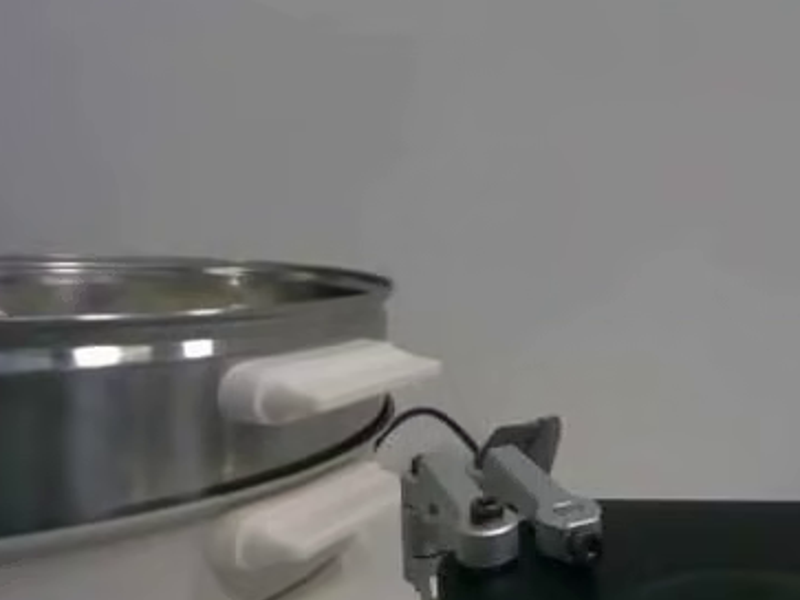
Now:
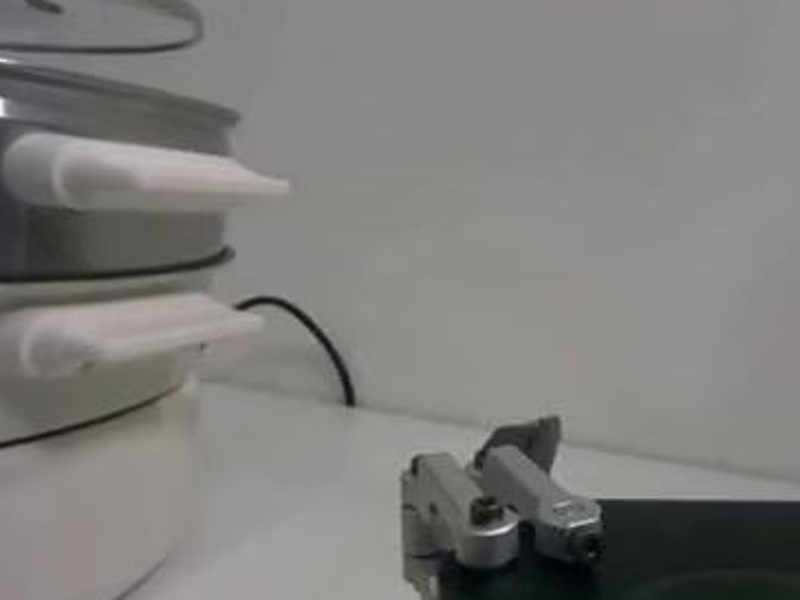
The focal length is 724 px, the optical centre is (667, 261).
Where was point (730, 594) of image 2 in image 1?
on the gripper
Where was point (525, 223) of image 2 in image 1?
[651, 326]
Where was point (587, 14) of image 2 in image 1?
[698, 121]
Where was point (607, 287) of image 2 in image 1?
[733, 386]
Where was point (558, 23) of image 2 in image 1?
[671, 132]
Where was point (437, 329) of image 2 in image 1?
[574, 428]
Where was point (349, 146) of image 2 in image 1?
[485, 259]
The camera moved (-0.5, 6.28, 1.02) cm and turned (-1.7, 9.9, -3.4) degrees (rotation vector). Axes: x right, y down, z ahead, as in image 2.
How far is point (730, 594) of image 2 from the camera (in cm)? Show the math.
In image 1: it moves with the camera, so can't triangulate
Depth by eye ≈ 13.2 cm
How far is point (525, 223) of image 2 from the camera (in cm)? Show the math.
In image 1: (651, 326)
Lens distortion: small
Without the rotation = (651, 326) rotated by (1.7, -9.9, 3.4) degrees = (521, 301)
Shift in y = 301 - 223 = 78 px
Pixels from centre = 301 - 261 = 40 px
Depth = (focal length · move down - pixels from centre · move ahead) / shift = (724 · 6.28 - 40 · 1.02) / 78 = (4546.72 - 40.8) / 78 = 4505.92 / 78 = 57.8 cm
